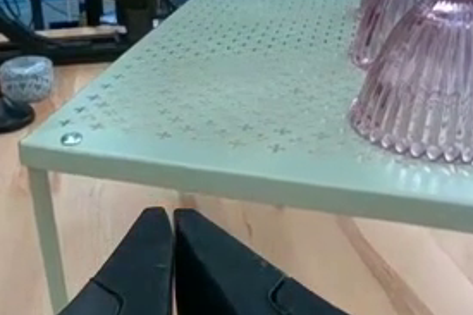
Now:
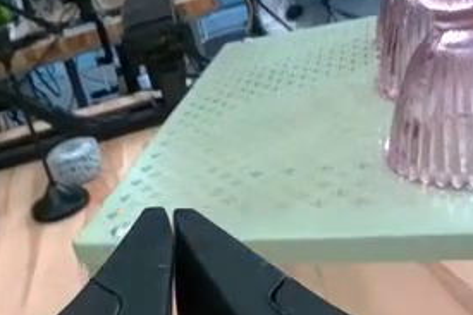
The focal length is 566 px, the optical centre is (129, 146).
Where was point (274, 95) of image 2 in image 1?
[247, 43]
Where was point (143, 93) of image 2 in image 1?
[107, 27]
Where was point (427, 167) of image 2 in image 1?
[389, 132]
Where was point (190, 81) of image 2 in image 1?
[156, 22]
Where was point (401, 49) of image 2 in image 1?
[384, 19]
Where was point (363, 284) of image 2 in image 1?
[289, 245]
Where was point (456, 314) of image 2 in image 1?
[370, 286]
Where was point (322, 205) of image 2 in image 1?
[281, 150]
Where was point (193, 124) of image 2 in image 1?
[161, 54]
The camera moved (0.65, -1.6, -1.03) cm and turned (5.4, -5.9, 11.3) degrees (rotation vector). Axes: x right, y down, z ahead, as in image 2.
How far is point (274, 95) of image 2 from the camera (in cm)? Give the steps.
Same point in image 1: (247, 43)
Lens distortion: small
With the camera's turn undone = (247, 43) rotated by (-5.4, 5.9, -11.3) degrees = (289, 68)
Disparity in y = 68 - 95 = -27 px
Pixels from centre = 68 - 146 = -78 px
Depth = (focal length * move down - pixels from centre * move ahead) / disparity = (566 * (-1.6) - (-78) * (-1.03)) / (-27) = (-905.6 - 80.34) / (-27) = -985.94 / (-27) = 36.5 cm
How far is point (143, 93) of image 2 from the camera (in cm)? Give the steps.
Same point in image 1: (107, 27)
Lens distortion: small
With the camera's turn undone = (107, 27) rotated by (-5.4, 5.9, -11.3) degrees = (148, 82)
Disparity in y = 82 - 93 = -11 px
Pixels from centre = 82 - 146 = -64 px
Depth = (focal length * move down - pixels from centre * move ahead) / disparity = (566 * (-1.6) - (-64) * (-1.03)) / (-11) = (-905.6 - 65.92) / (-11) = -971.52 / (-11) = 88.3 cm
